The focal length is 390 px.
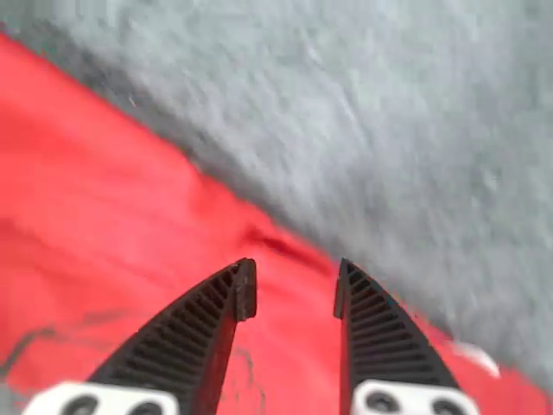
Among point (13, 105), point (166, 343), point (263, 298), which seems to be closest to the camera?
point (166, 343)

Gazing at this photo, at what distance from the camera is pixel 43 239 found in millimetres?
167

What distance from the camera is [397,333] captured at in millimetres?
95

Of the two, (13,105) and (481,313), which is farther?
(481,313)

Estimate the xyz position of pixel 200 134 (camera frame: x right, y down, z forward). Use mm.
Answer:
(-28, -26, 150)

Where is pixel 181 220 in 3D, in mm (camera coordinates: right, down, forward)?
(-37, 7, 161)

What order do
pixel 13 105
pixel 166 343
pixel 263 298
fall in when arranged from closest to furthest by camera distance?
pixel 166 343
pixel 13 105
pixel 263 298

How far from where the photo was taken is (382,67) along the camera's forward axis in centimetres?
14.1

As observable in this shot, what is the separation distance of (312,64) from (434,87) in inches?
1.79

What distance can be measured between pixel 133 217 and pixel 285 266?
6.7cm

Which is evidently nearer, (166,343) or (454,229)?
(166,343)

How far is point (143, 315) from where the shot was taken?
7.13 inches

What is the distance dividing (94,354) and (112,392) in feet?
0.437

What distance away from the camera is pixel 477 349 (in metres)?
0.187

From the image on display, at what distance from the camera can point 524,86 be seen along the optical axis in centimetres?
14.4

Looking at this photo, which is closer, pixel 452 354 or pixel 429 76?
pixel 429 76

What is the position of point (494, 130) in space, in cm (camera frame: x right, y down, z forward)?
(8.4, -2.7, 15.0)

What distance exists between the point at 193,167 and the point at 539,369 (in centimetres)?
19.3

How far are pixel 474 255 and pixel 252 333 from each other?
10.5 cm

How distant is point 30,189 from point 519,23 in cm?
19.2

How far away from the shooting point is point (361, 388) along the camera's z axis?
76mm

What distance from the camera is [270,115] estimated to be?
5.82 inches

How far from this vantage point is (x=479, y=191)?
15.9cm
